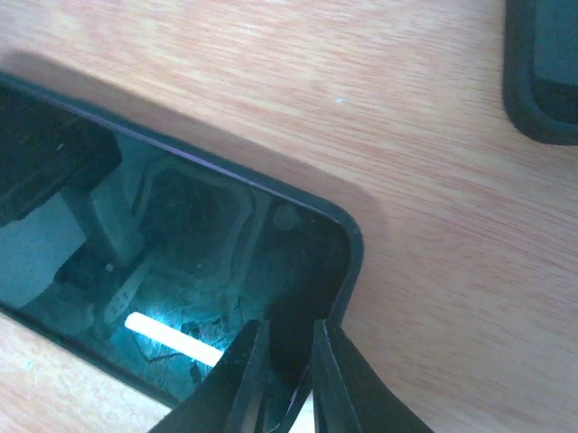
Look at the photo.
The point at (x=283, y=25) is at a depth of one hundred three millimetres.
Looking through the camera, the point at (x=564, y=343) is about ninety millimetres away.
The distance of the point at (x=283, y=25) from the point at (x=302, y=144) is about thirty-five millimetres.
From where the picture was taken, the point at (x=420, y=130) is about ninety-six millimetres away.
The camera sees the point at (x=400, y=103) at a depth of ninety-seven millimetres.
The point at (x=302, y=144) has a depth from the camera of one hundred three millimetres.
